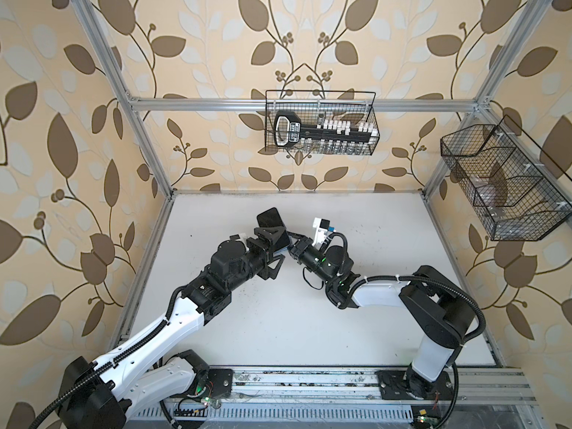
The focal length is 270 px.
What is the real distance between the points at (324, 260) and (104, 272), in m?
0.686
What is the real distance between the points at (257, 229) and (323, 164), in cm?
58.6
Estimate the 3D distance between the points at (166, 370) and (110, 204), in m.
0.555
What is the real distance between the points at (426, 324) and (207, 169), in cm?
97.5
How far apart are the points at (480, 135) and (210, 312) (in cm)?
103.9
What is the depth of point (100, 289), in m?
0.828
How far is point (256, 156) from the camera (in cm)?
111.3
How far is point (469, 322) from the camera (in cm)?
48.6
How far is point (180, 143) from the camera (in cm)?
107.2
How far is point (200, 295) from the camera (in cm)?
55.0
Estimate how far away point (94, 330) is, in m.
0.797
